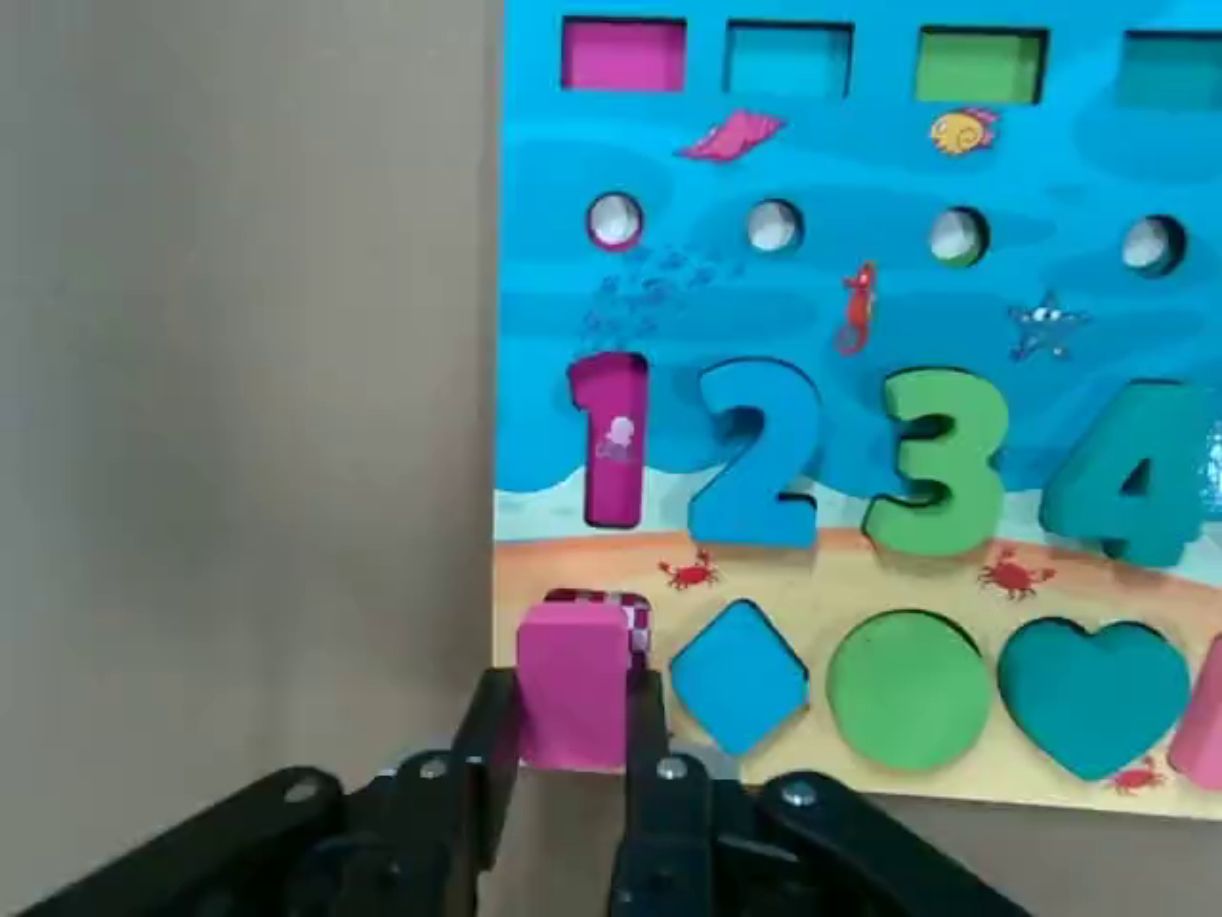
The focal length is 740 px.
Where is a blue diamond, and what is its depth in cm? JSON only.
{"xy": [739, 677], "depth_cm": 16.6}
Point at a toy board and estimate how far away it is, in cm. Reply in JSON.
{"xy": [556, 287], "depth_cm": 15.7}
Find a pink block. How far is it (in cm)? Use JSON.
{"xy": [575, 673], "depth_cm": 14.8}
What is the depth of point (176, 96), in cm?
15.9
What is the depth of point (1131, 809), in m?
0.169
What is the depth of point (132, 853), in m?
0.091
